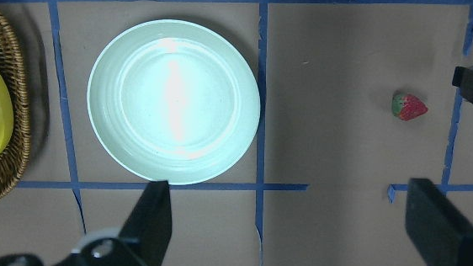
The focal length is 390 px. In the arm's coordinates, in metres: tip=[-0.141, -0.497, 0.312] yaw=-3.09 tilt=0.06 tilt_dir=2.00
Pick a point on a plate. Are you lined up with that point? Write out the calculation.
Plate: at (172, 96)
Going straight down, the gripper lands at: (269, 59)
Gap right in the picture ≈ -0.115 m
Gap up in the picture ≈ -0.041 m
Picture right, in the arm's axes = (cos(yaw), sin(yaw)) = (cos(-3.09), sin(-3.09)) = (-0.999, -0.052)
Picture up, in the arm's axes = (-sin(yaw), cos(yaw)) = (0.052, -0.999)
Move = gap right × picture right + gap up × picture up = -0.115 × (-0.999, -0.052) + (-0.041) × (0.052, -0.999) = (0.113, 0.047) m
Goal = tip + move = (-0.141, -0.497) + (0.113, 0.047) = (-0.028, -0.450) m
Length of the move = √(0.113² + 0.047²) = 0.122 m
Lined up (within 0.02 m)? 0.122 ≥ 0.02, so no
